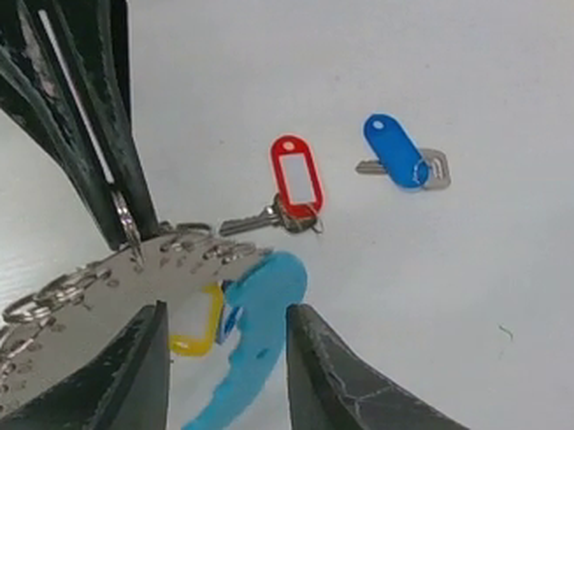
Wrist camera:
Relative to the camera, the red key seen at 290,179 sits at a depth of 0.37 m.
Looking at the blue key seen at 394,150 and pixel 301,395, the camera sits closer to pixel 301,395.
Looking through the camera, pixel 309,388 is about 0.10 m away.
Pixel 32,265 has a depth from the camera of 0.32 m.
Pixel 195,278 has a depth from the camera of 0.19 m.
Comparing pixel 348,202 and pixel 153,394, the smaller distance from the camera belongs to pixel 153,394.
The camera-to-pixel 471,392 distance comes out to 0.34 m.
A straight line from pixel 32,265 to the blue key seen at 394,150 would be 0.20 m long.
